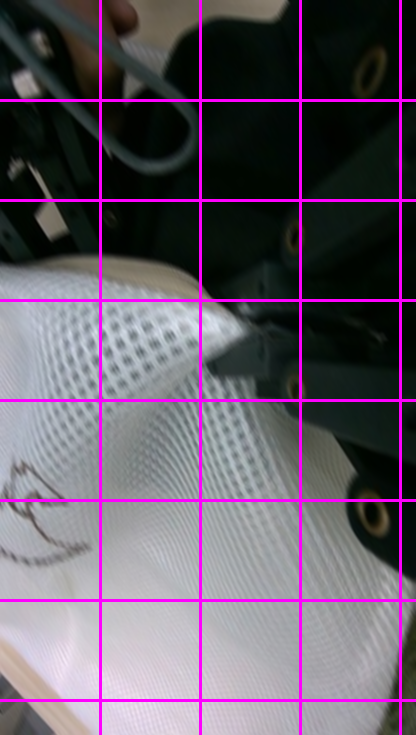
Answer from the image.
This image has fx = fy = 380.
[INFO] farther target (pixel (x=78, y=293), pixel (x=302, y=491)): pixel (x=302, y=491)
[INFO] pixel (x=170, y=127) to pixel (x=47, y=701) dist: 44.3 cm
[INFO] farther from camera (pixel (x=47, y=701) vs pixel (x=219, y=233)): pixel (x=47, y=701)
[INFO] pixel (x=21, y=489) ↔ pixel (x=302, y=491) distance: 11.4 cm
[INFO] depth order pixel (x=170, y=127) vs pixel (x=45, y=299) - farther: pixel (x=170, y=127)
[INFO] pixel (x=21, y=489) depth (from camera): 15.6 cm
